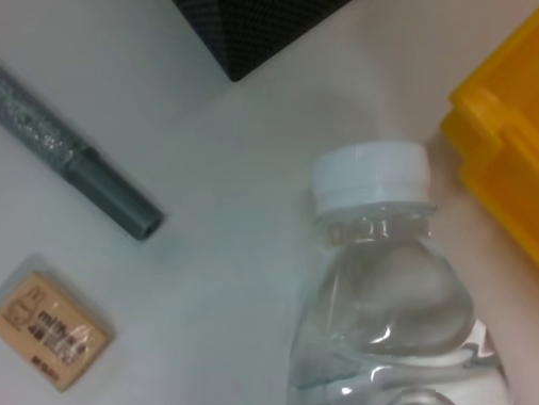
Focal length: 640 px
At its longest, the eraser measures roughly 3.2cm.
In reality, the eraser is 2.2cm wide.
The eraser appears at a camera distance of 19.7cm.
